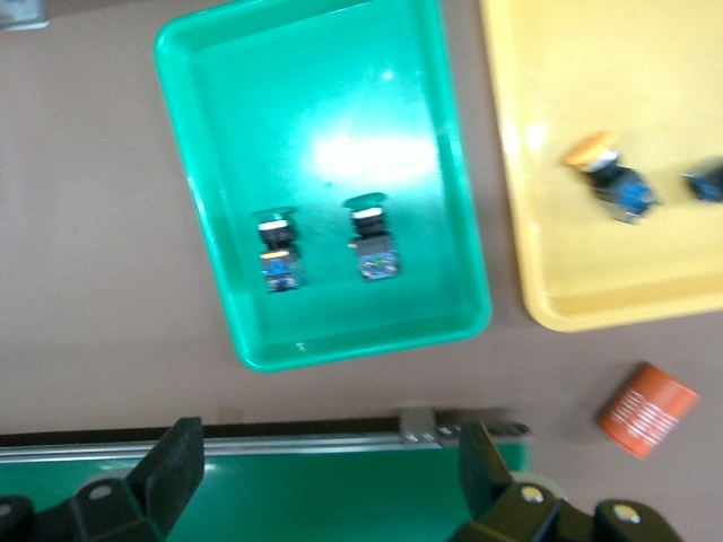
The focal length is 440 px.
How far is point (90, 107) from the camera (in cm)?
42.3
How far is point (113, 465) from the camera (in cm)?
42.4
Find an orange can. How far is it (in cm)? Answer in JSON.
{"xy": [647, 410], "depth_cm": 39.9}
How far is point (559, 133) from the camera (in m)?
0.388
